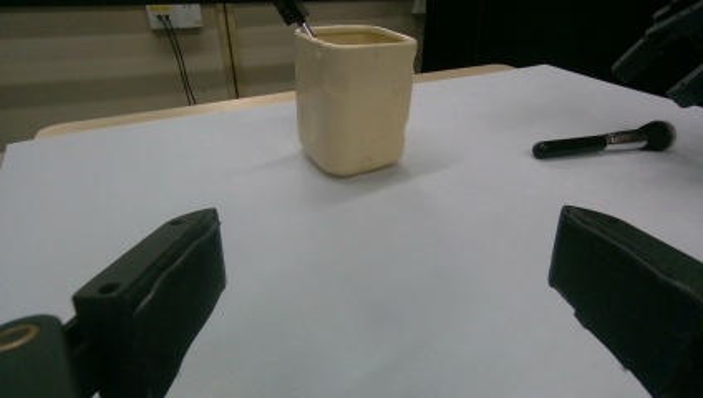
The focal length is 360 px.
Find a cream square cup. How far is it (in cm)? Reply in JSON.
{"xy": [355, 62], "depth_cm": 25.3}
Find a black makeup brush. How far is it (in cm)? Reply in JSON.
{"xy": [652, 136], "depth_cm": 37.5}
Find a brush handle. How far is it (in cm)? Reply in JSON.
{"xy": [582, 145], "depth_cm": 36.1}
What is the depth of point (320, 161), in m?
0.306
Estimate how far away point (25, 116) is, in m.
1.117
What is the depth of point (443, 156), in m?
0.355
